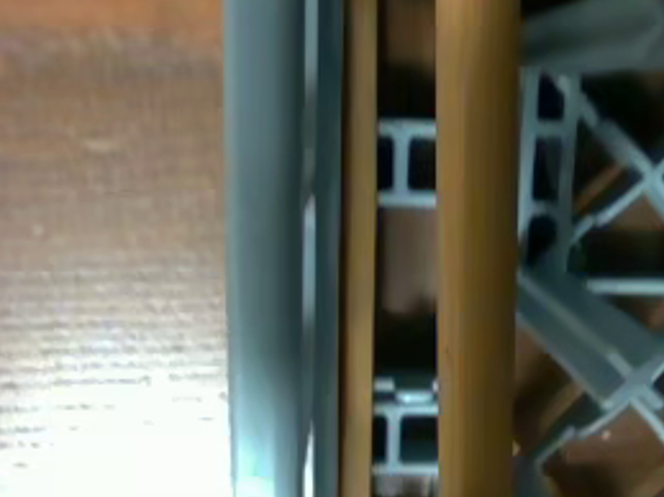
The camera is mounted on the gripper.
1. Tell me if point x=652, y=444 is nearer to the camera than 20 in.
Yes
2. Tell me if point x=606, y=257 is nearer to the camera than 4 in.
No
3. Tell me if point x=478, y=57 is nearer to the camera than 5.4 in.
Yes
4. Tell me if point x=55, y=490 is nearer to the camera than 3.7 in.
No
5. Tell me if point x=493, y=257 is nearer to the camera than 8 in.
Yes
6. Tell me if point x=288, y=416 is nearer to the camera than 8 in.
Yes
